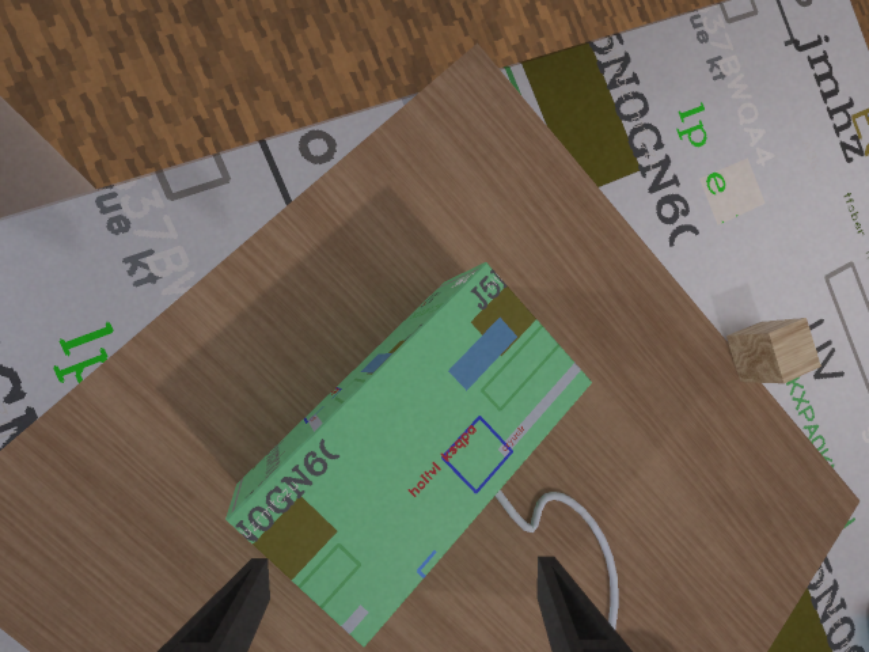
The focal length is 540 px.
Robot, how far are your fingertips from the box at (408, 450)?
It's 0.087 m.

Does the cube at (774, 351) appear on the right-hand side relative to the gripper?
Yes.

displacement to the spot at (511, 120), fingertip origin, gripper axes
Shift 0.052 m right, 0.146 m up and 0.205 m forward.

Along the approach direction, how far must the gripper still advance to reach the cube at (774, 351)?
Still 0.187 m.

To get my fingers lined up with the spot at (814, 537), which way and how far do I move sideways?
Estimate: 0.255 m right.

